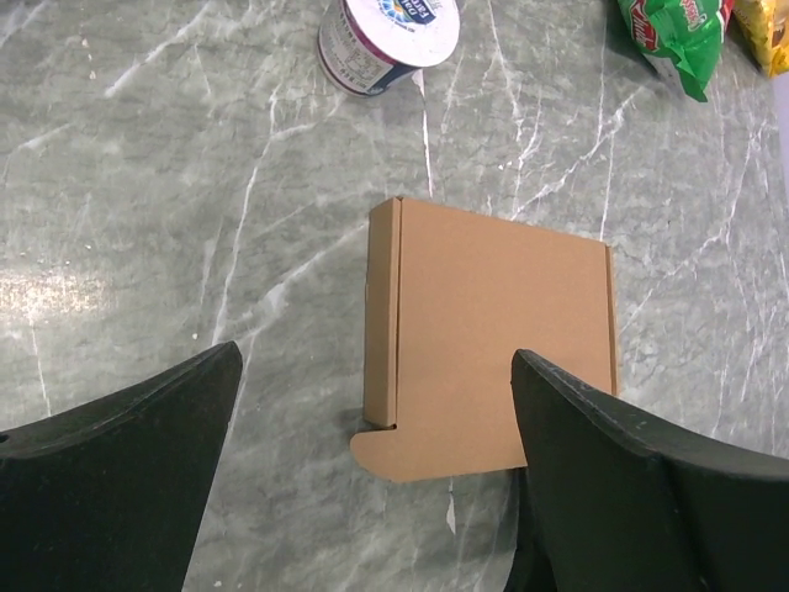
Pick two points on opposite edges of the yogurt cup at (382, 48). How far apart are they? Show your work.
Actual size ≈ 7.9 cm
Edges: (318, 48), (454, 48)
Size in the image = 454 − 318 = 136 px
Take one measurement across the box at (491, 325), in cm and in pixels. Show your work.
Actual size ≈ 16.1 cm
Edges: (479, 472), (500, 220)
Size in the image = √((500 − 479)² + (472 − 220)²) = 253 px
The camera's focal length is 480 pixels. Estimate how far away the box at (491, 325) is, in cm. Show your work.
Depth = focal length × actual size ÷ size in the image = 480 × 16.1 ÷ 253 = 30.5 cm
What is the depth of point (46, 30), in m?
0.23
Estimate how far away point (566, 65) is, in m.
0.42
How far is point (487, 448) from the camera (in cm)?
29.7
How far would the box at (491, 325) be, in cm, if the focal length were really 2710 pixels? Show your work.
Depth = focal length × actual size ÷ size in the image = 2710 × 16.1 ÷ 253 = 172.5 cm
